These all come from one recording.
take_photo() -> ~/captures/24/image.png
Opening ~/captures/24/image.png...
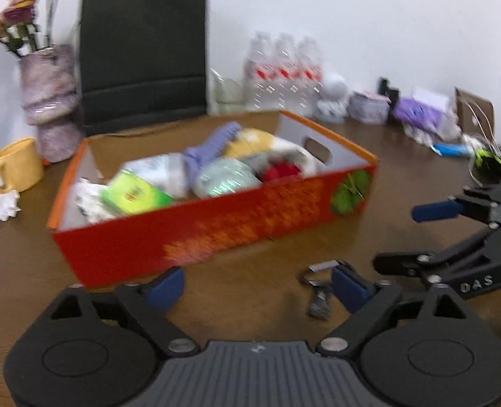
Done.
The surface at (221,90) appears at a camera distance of 572 millimeters.
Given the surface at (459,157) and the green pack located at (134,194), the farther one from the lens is the surface at (459,157).
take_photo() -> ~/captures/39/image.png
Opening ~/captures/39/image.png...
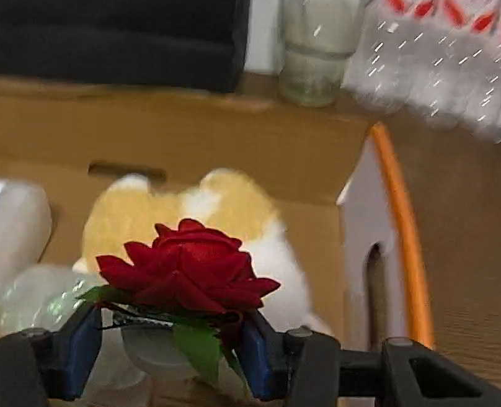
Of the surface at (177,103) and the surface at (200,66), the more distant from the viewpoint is the surface at (200,66).
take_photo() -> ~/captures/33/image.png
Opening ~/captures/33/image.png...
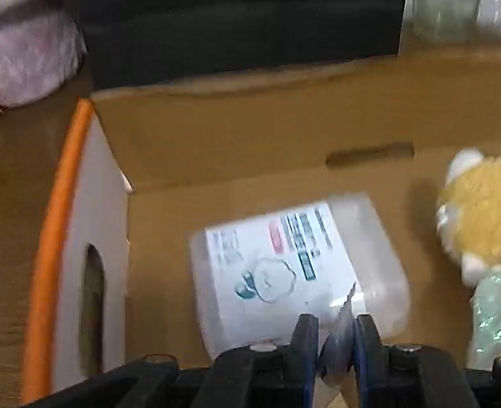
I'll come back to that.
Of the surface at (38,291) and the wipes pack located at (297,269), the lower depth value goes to the surface at (38,291).
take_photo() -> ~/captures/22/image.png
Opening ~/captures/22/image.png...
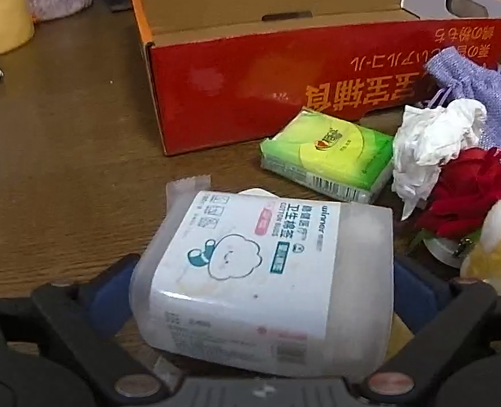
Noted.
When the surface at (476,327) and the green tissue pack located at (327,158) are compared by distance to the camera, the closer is the surface at (476,327).
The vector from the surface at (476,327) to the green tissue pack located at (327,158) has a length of 152 millimeters.
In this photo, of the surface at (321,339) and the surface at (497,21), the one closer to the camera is the surface at (321,339).
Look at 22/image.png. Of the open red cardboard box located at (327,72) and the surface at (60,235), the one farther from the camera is the open red cardboard box located at (327,72).
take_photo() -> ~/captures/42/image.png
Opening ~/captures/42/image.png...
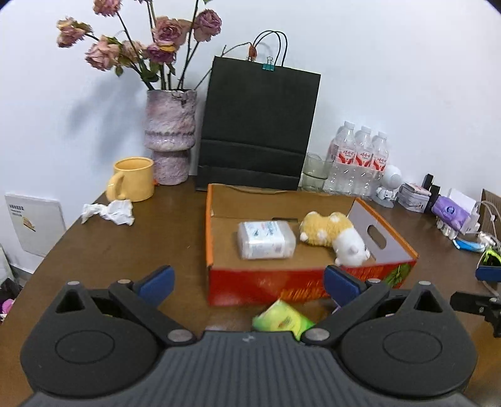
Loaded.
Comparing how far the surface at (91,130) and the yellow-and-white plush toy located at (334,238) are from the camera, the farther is the surface at (91,130).
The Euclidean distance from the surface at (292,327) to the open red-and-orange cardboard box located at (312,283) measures 63 millimeters.
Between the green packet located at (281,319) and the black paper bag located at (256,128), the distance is 421 millimeters.
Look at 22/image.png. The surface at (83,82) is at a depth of 347 millimeters.
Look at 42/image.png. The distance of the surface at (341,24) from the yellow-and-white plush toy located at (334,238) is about 607 millimeters.
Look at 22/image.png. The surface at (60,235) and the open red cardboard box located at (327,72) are 178 millimeters apart.
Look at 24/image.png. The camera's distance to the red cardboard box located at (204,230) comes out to 215 millimeters.
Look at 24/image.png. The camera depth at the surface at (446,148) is 524 millimeters.
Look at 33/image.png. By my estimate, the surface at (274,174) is 302 millimeters from the camera.
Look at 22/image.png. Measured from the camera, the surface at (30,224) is 219 millimeters away.
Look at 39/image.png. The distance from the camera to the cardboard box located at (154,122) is 299 millimeters.
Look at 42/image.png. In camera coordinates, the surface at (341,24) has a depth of 483 millimeters.
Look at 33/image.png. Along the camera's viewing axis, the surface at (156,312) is 239 millimeters out.
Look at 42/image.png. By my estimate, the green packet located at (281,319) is 253 millimeters from the camera.
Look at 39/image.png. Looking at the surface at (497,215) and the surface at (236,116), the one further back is the surface at (497,215).
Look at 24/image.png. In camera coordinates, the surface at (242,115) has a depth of 416 millimeters.
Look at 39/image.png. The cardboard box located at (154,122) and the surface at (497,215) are 293 millimeters apart.
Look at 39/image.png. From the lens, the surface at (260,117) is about 290 millimeters away.
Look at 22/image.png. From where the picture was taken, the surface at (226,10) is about 426 millimeters away.
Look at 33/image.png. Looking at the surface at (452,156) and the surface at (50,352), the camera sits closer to the surface at (50,352).
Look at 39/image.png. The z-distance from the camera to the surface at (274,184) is 322 millimeters.
